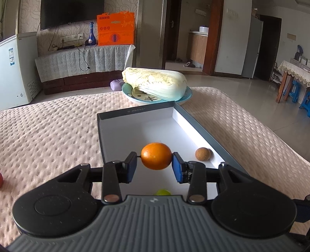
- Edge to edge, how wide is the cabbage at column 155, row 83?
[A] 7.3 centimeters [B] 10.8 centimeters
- A
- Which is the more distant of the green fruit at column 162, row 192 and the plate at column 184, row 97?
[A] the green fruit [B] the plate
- B
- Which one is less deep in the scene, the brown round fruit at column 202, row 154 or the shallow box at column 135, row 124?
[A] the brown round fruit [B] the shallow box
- A
